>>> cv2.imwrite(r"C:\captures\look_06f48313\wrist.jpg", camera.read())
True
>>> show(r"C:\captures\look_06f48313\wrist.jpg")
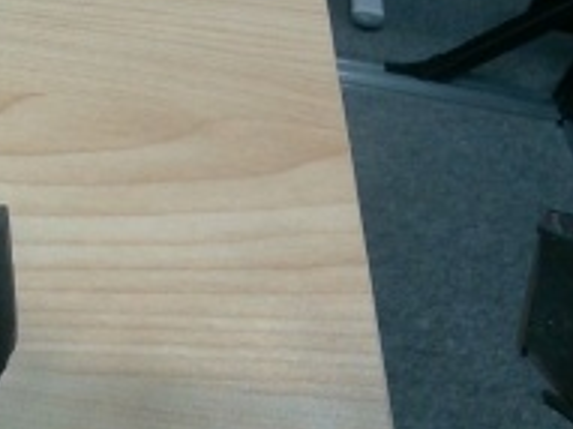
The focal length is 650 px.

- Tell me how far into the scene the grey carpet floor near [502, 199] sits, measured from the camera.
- 45.3 in
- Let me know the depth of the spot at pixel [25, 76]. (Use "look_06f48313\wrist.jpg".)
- 7.1 in
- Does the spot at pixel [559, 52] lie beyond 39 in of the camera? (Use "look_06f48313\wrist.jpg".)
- yes
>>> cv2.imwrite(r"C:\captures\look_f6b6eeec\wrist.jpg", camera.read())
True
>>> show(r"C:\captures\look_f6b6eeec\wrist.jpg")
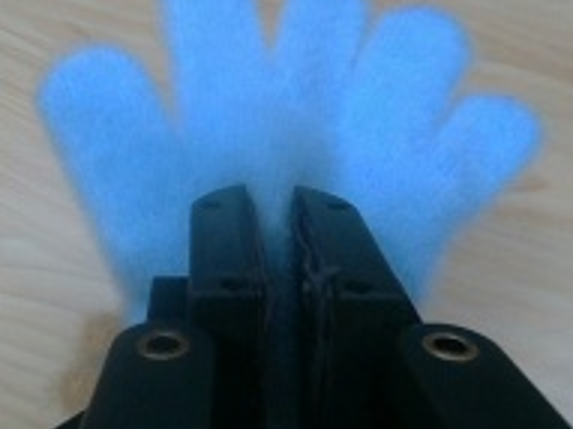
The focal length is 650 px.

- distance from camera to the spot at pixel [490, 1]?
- 11.1 in
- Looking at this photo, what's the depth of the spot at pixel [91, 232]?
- 8.2 in
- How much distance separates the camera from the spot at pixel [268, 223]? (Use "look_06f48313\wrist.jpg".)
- 6.4 in
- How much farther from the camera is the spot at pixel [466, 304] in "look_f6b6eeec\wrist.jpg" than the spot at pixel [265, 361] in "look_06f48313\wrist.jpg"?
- 2.9 in
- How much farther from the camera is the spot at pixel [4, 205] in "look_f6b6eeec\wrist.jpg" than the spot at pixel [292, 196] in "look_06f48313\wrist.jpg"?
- 1.7 in
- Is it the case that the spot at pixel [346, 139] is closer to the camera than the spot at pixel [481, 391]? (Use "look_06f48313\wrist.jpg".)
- yes
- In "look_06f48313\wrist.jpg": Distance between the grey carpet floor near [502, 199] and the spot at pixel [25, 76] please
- 41.9 in
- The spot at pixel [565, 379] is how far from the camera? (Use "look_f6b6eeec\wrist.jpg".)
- 7.8 in
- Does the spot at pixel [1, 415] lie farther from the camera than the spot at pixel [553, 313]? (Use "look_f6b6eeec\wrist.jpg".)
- no
